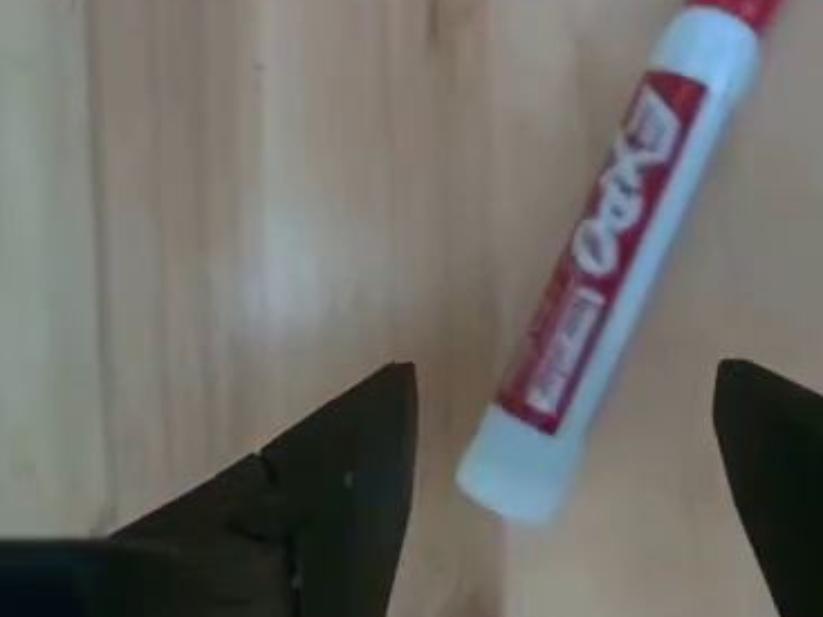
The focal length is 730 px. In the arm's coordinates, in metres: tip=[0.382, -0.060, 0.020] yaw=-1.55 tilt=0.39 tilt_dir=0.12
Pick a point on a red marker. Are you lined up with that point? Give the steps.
Red marker: pixel (525, 454)
Spot straight below the gripper: (569, 384)
Offset right in the image ≈ -0.008 m
Offset up in the image ≈ -0.013 m
Image right, in the arm's axes = (cos(yaw), sin(yaw)) = (cos(-1.55), sin(-1.55)) = (0.021, -1.000)
Image up, in the arm's axes = (-sin(yaw), cos(yaw)) = (1.000, 0.021)
Move = offset right × image right + offset up × image up = -0.008 × (0.021, -1.000) + (-0.013) × (1.000, 0.021) = (-0.013, 0.008) m
New position = tip + move = (0.382, -0.060) + (-0.013, 0.008) = (0.369, -0.052) m
Distance to move = √((-0.013)² + 0.008²) = 0.015 m
Lined up (within 0.02 m)? 0.015 < 0.02, so yes
